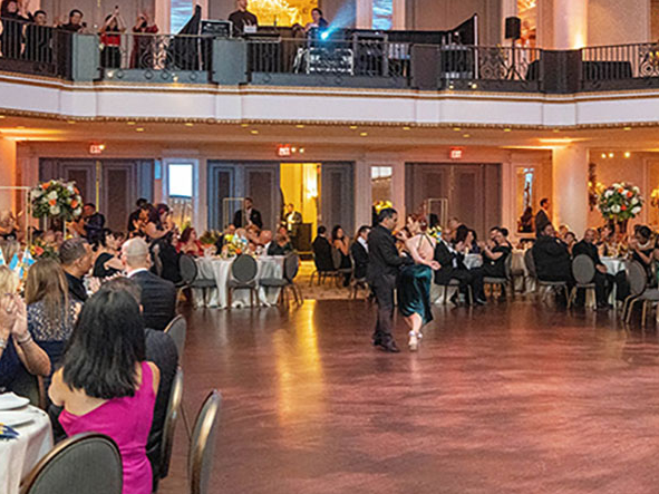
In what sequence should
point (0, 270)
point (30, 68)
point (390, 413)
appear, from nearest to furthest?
1. point (0, 270)
2. point (390, 413)
3. point (30, 68)

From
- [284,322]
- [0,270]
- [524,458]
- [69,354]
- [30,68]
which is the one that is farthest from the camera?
[30,68]

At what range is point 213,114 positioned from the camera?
1713cm

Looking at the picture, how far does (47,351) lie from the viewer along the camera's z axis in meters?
5.44

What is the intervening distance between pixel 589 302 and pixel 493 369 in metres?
6.89

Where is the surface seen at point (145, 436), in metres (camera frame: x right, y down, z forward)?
(-0.64, 0.66, 3.84)

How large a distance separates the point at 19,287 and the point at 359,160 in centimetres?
1813

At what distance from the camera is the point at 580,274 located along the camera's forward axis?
47.8 feet

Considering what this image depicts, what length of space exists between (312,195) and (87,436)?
20.0m

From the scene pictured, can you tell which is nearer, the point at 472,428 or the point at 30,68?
the point at 472,428

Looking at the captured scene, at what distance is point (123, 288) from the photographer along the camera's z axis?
3.83 m

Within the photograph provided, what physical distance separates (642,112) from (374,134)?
493 cm

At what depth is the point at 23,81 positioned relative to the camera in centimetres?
1603

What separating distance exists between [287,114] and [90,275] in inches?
269

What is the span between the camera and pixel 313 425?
23.6 feet

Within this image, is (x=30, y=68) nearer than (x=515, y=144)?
Yes

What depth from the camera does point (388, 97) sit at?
17.5 meters

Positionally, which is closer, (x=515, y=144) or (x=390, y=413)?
(x=390, y=413)

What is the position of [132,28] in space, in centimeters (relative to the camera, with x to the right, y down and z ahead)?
(-373, -419, 2067)

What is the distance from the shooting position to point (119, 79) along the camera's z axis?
16930 mm

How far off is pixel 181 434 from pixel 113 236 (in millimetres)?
9008

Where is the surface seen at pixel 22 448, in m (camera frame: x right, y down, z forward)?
(-1.02, 0.68, 3.75)

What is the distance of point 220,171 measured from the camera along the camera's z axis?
879 inches
